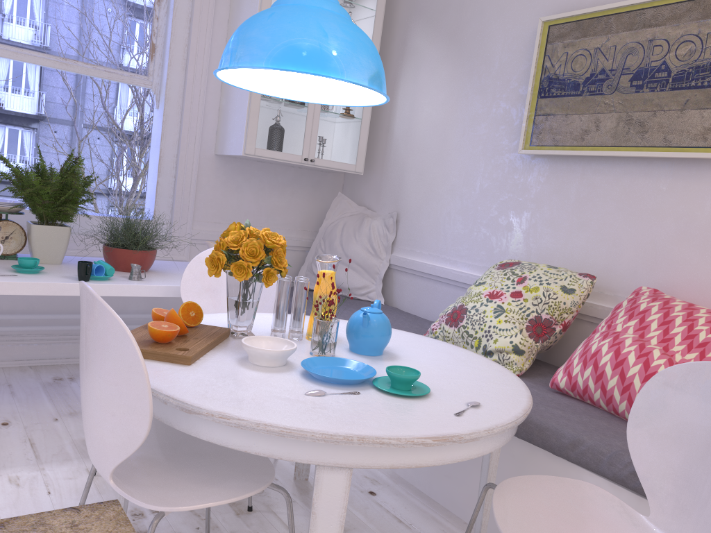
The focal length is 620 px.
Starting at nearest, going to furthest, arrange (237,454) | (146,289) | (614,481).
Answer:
(237,454) < (614,481) < (146,289)

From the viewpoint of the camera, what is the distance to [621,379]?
1994 mm

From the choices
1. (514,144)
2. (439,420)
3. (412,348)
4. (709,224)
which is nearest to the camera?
(439,420)

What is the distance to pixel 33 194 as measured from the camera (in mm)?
2619

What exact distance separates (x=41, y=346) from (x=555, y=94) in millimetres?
2891

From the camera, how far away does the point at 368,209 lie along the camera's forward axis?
3.95 meters

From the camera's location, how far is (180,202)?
360 centimetres

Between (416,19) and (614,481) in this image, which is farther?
(416,19)

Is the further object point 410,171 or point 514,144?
point 410,171

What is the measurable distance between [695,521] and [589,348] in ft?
2.99

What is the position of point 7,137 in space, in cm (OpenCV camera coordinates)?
(-335, -124, 593)

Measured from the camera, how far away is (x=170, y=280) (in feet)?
9.00

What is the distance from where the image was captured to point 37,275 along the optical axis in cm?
245

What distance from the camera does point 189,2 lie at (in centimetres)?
348

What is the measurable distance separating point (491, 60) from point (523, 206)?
809 mm

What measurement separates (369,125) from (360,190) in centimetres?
42

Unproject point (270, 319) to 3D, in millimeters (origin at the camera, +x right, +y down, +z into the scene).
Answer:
(-297, 186, 2152)

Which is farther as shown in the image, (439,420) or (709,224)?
(709,224)

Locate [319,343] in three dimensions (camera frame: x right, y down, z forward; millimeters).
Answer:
(-101, 218, 1731)

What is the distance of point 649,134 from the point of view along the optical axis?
2.41 m

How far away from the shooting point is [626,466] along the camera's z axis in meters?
1.70

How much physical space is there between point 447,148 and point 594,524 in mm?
2370

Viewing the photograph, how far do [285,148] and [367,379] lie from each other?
2.23 m
